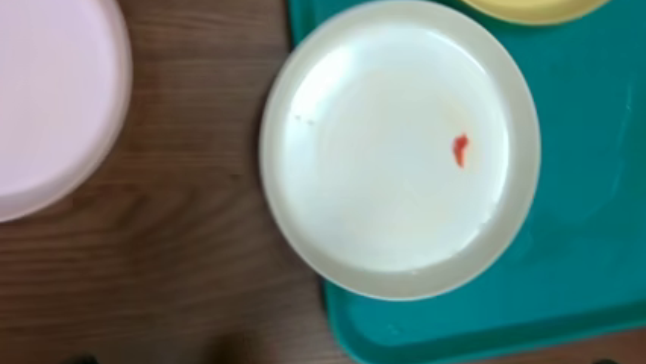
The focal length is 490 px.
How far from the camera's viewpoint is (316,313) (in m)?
0.336

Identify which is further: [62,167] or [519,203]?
[519,203]

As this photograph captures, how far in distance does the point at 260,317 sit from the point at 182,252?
0.067 meters

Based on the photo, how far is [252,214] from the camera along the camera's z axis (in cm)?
32.6

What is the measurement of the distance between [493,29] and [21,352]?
1.229 ft

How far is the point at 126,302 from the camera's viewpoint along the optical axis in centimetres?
31.9

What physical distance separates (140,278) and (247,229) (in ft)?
0.247

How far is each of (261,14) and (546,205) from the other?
9.39 inches

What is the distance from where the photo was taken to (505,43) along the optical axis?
1.113 ft

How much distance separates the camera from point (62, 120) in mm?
300

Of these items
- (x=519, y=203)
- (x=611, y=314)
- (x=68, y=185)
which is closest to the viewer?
(x=68, y=185)

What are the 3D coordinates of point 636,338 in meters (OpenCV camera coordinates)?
(0.249, 0.125, 0.373)

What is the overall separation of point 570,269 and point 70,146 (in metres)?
0.353

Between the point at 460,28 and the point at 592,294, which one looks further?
the point at 592,294

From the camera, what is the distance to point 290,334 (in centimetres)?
33.5

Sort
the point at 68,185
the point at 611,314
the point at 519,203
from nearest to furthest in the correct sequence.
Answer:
the point at 68,185
the point at 519,203
the point at 611,314

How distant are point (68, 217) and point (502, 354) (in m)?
0.316

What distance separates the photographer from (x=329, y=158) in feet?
1.041

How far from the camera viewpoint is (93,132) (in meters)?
0.303

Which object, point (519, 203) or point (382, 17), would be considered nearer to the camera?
point (382, 17)

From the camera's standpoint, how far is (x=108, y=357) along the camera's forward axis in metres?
0.319

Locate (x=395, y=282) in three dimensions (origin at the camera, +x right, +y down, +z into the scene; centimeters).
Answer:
(4.8, 6.7, 32.4)

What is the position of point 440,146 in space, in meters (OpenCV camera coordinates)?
(0.079, -0.024, 0.330)
